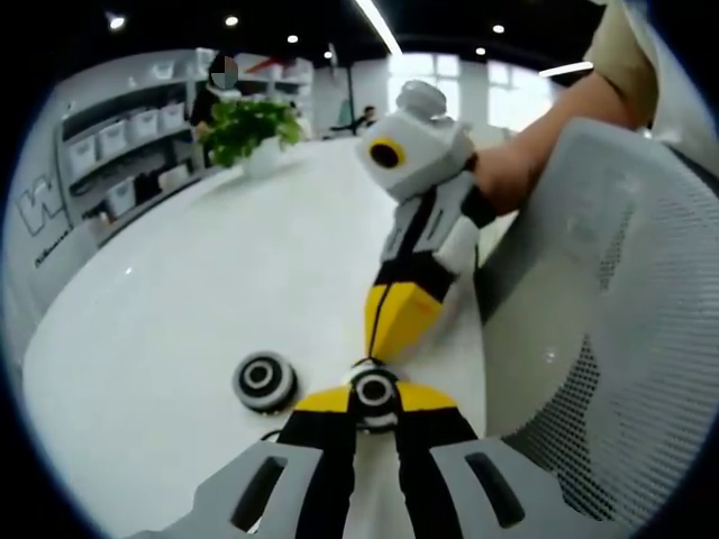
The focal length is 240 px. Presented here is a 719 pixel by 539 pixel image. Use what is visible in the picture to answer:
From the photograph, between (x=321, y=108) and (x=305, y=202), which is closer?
(x=305, y=202)

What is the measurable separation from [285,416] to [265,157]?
2.510ft

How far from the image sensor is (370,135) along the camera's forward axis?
152 mm

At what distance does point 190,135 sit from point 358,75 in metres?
3.211

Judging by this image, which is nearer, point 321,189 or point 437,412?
point 437,412

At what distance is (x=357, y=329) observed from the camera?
186 millimetres

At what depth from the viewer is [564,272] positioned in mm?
137

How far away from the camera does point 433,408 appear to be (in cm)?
7.9

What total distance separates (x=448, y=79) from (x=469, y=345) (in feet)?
16.102

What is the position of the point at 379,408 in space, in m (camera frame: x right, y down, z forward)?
(0.006, 0.071, 0.113)

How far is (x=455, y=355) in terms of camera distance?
0.159 m

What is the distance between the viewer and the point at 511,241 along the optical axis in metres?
0.199

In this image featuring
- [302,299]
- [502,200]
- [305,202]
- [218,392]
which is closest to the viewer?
[218,392]

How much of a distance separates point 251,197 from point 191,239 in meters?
0.206

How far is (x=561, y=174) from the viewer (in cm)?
13.8

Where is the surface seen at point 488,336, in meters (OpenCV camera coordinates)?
(0.117, 0.059, 0.205)

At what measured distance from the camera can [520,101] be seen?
290.6 cm
